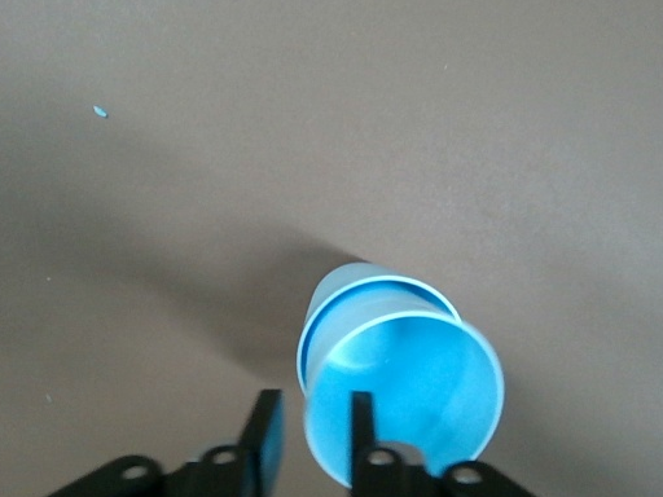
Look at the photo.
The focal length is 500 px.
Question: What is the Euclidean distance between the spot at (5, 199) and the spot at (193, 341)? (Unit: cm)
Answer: About 12.4 cm.

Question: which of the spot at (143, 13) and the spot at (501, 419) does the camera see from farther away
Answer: The spot at (501, 419).

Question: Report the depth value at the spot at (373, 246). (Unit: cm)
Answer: About 29.1 cm.

